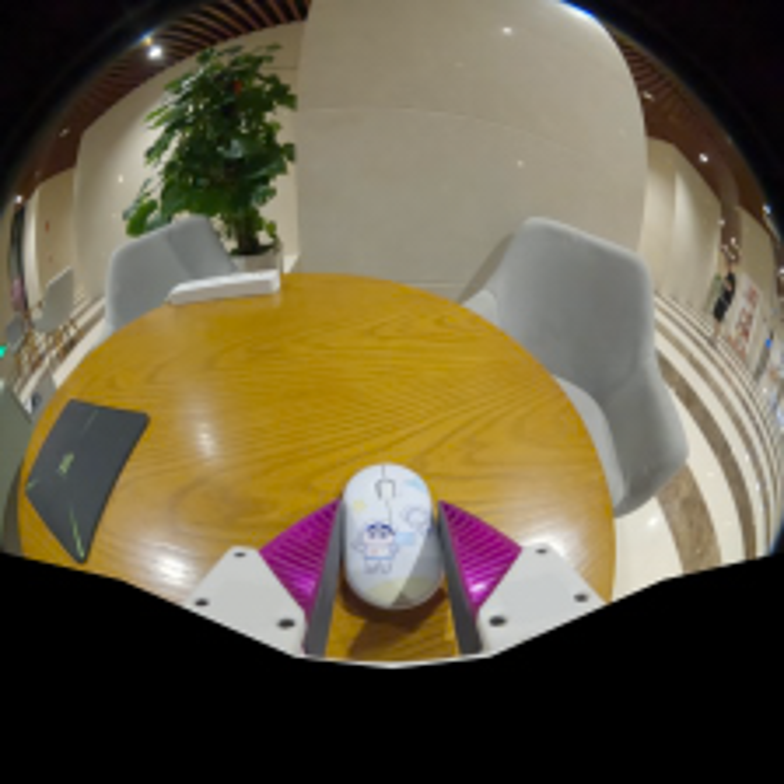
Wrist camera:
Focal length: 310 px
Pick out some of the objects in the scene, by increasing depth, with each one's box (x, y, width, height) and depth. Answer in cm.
- white rectangular box: [168, 270, 112, 34]; 46.7 cm
- gray chair: [466, 217, 224, 297]; 77.9 cm

